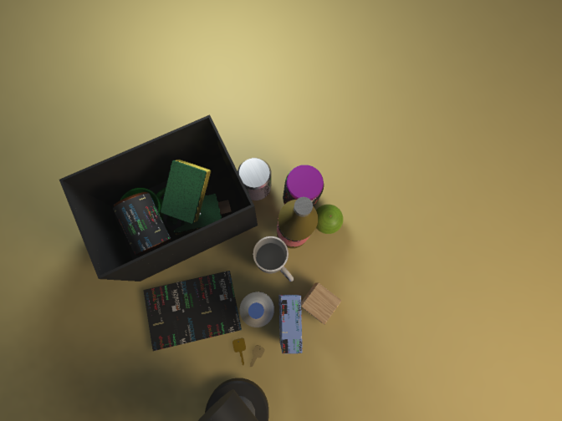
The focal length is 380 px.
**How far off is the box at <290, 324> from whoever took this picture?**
71.7 cm

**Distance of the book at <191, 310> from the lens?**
86.1 cm

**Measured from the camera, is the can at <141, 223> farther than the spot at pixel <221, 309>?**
no

